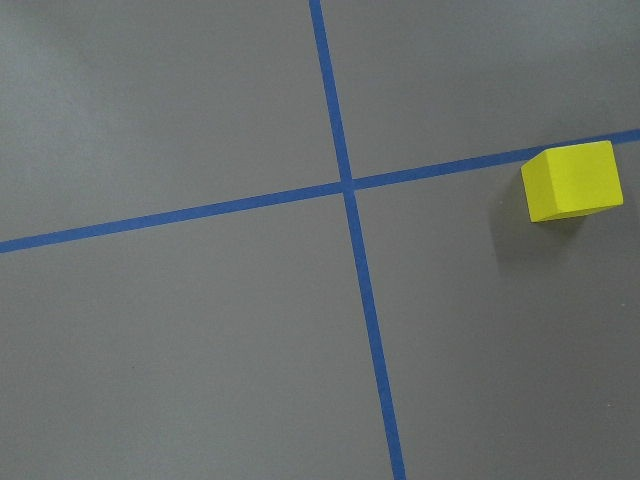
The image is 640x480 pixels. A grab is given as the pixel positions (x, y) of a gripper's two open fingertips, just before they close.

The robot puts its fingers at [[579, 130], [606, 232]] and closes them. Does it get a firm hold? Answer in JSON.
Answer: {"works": true}

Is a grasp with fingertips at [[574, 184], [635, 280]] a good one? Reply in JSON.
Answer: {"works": false, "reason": "finger_hits_object"}

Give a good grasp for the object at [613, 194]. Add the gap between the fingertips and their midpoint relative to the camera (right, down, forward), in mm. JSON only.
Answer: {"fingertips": [[554, 133], [577, 236]], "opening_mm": 85, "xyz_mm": [198, -46, 373]}

